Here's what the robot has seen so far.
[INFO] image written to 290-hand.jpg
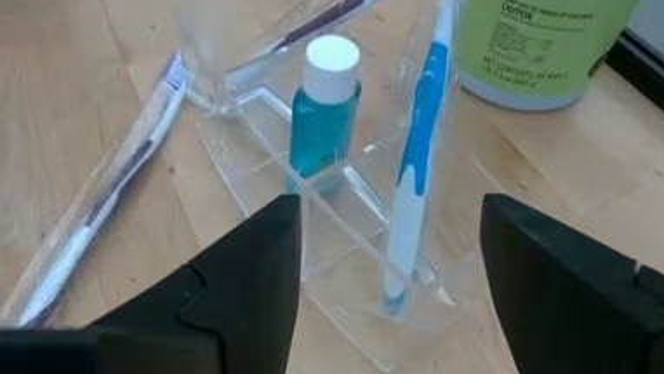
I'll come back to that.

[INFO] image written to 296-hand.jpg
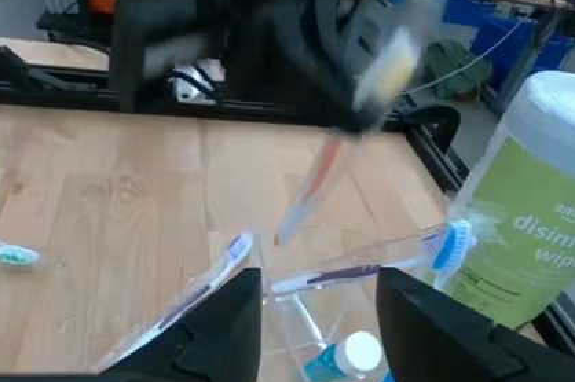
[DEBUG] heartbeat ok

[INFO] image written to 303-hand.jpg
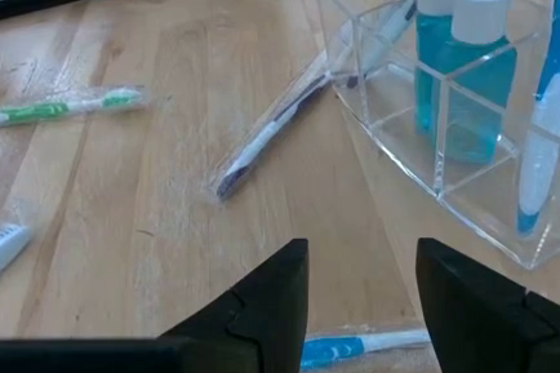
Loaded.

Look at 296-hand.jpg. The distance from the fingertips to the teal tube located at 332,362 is 0.208 m.
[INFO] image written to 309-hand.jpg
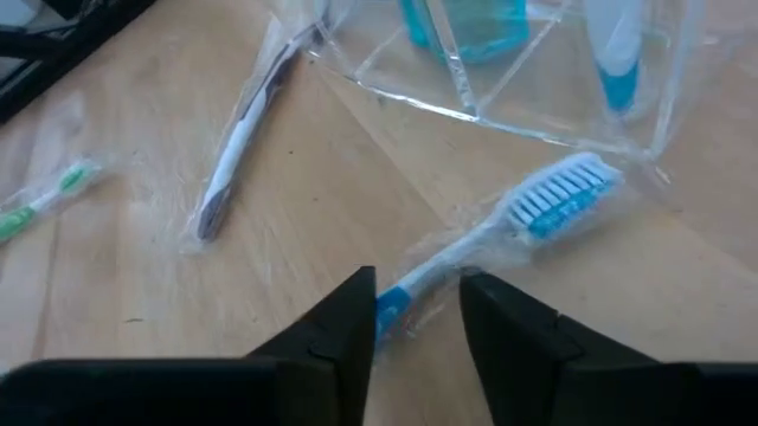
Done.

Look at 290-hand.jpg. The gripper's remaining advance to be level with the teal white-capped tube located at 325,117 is 0.140 m.
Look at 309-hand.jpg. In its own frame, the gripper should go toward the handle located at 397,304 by 0.006 m to the left and 0.005 m down.
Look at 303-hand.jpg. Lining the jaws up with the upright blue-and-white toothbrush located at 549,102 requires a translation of 0.086 m to the right and 0.026 m up.
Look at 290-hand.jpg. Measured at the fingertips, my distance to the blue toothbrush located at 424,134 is 0.102 m.
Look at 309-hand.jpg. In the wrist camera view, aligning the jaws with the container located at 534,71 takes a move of 0.044 m to the right and 0.056 m up.
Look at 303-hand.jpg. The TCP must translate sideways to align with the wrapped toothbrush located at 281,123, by 0.037 m to the left.
